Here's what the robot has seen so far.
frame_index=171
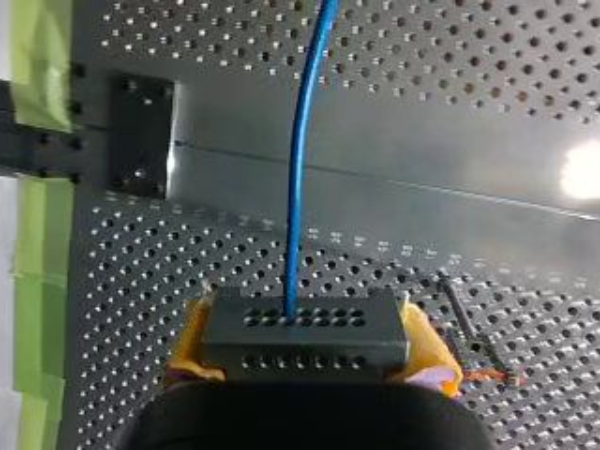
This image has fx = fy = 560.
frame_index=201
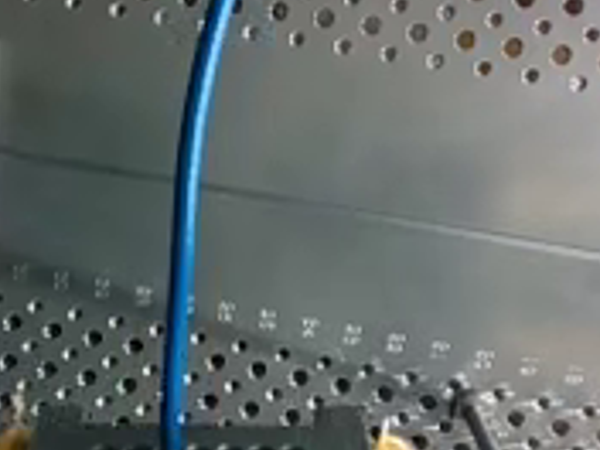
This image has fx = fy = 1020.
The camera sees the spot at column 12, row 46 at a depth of 46 cm.
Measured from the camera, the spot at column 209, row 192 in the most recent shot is 47 cm away.
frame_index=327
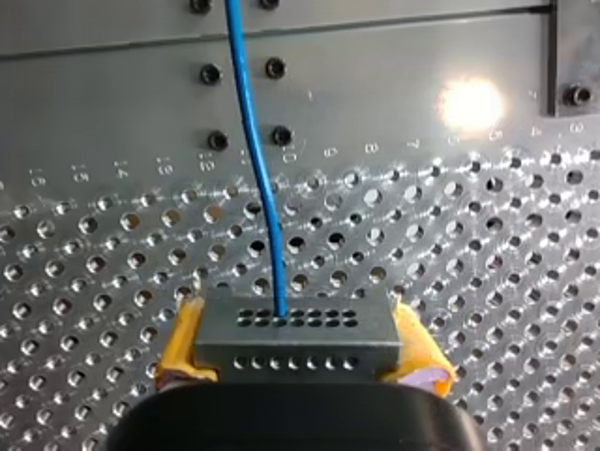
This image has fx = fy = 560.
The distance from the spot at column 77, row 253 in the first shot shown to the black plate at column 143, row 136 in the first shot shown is 13 cm.
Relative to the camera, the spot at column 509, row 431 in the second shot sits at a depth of 48 cm.
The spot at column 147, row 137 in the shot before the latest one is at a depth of 47 cm.
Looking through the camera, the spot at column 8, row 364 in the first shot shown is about 54 cm away.
